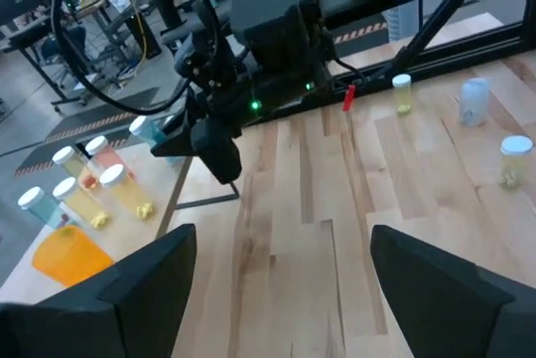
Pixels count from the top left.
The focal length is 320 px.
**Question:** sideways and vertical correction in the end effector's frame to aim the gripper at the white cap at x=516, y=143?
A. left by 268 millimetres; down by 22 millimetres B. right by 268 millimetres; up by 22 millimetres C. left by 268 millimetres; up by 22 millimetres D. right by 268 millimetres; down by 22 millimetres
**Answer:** D

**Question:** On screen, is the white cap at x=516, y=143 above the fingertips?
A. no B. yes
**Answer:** B

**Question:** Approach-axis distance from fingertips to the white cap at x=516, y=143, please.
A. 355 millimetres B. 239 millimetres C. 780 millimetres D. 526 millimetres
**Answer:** B

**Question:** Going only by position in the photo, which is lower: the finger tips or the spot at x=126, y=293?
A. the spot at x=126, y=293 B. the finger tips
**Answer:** A

